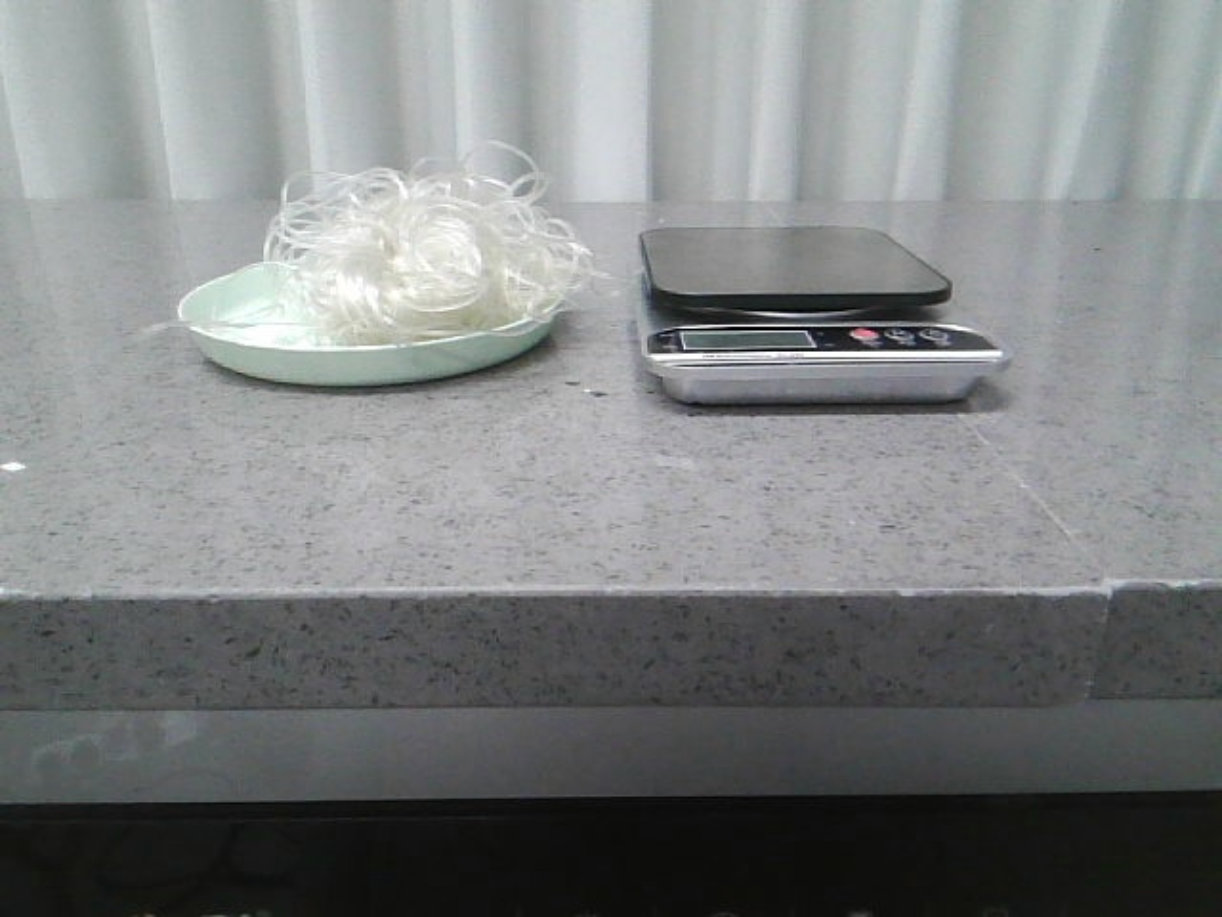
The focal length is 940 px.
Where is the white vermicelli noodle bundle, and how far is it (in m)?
(464, 243), 0.396 m
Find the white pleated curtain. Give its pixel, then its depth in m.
(102, 100), 0.855 m
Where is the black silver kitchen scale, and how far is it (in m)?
(737, 316), 0.420 m
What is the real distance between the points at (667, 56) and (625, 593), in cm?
73.2
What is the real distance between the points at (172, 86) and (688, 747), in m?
0.771
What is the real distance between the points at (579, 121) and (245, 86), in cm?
30.3
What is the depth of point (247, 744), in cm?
29.7
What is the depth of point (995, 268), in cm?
92.7
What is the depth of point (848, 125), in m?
0.894
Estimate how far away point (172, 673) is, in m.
0.267
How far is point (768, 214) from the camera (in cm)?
84.6
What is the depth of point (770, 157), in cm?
83.1
